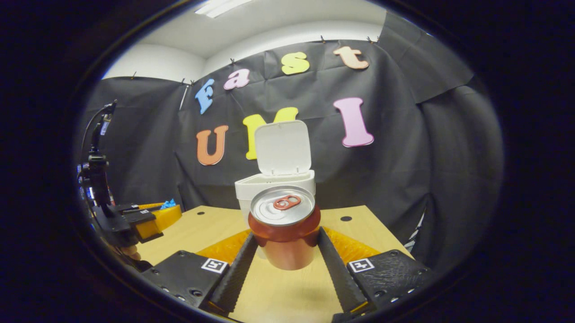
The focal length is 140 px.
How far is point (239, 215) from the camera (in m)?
0.735
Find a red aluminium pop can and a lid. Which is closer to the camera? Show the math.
Red aluminium pop can: at (284, 216), depth ≈ 10.3 cm
Lid: at (282, 137), depth ≈ 46.5 cm
Depths: 10.3 < 46.5
Closer to the camera: red aluminium pop can
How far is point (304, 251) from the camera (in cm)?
11.0
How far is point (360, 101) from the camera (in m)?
0.596
